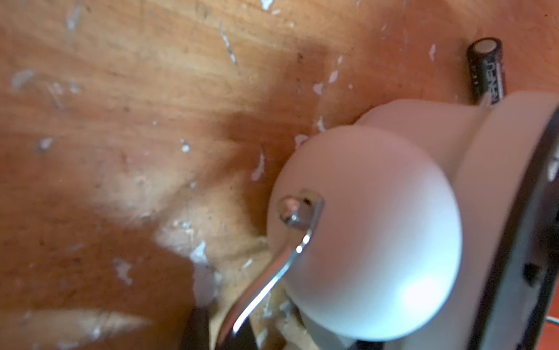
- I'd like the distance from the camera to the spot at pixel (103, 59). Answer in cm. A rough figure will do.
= 6
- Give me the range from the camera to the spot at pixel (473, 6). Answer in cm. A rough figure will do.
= 18
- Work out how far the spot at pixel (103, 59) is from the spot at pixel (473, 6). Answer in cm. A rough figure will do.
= 19
